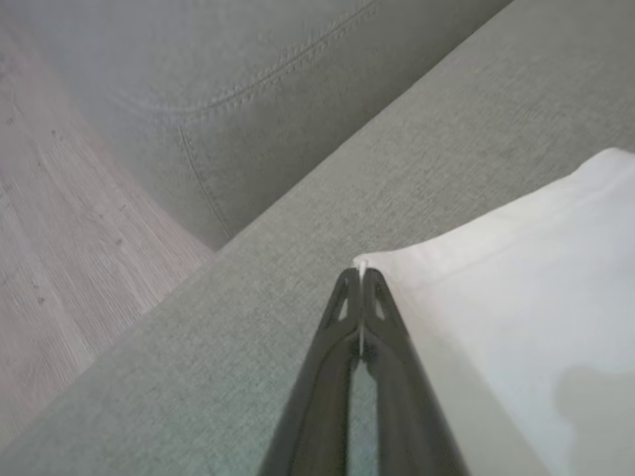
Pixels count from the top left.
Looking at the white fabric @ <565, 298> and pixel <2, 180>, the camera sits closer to the white fabric @ <565, 298>.
